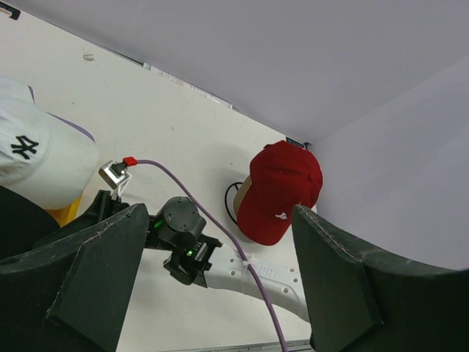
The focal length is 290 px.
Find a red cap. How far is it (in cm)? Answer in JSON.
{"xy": [286, 170], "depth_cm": 65.2}
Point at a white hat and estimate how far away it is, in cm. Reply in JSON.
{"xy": [47, 157], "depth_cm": 47.6}
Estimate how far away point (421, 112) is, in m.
0.888
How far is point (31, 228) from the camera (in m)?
0.402
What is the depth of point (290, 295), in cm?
42.0
